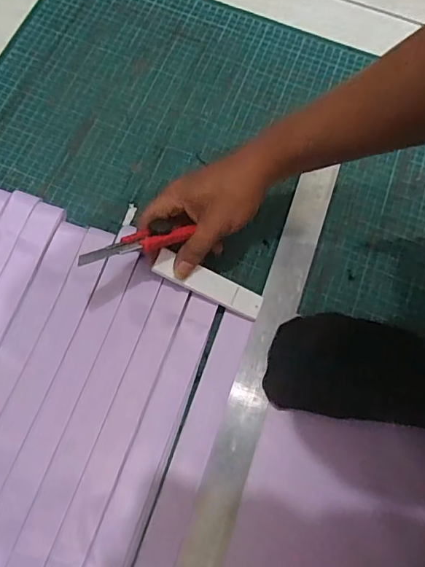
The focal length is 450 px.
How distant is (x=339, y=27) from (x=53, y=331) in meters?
0.538

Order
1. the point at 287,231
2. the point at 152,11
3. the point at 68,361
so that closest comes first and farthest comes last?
the point at 68,361 < the point at 287,231 < the point at 152,11

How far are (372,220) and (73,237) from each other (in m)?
0.331

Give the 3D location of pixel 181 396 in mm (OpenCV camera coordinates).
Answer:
(-34, 108, 439)

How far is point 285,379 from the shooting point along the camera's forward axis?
0.454m

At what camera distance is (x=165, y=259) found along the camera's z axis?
434mm

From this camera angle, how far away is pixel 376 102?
14.86 inches

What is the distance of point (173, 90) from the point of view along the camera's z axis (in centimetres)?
54.2

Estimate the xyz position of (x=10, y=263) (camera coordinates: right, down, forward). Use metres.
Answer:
(-0.205, -0.021, 0.429)

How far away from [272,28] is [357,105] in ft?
0.969

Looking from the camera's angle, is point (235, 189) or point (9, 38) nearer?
point (235, 189)

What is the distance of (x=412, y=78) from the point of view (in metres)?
0.364

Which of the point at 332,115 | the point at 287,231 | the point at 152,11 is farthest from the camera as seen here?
the point at 152,11

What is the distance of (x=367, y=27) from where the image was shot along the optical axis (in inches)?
24.98

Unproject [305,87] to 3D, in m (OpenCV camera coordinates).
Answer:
(0.110, -0.246, 0.581)

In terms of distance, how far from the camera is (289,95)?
1.881 feet

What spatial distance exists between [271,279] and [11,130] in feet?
1.115

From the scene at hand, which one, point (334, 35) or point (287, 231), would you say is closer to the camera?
point (287, 231)

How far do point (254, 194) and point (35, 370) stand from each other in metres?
0.264

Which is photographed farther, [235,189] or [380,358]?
[380,358]

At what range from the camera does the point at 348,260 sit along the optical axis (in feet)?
1.702

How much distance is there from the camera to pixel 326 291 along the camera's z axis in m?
0.498

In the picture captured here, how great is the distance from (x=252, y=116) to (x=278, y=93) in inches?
1.89
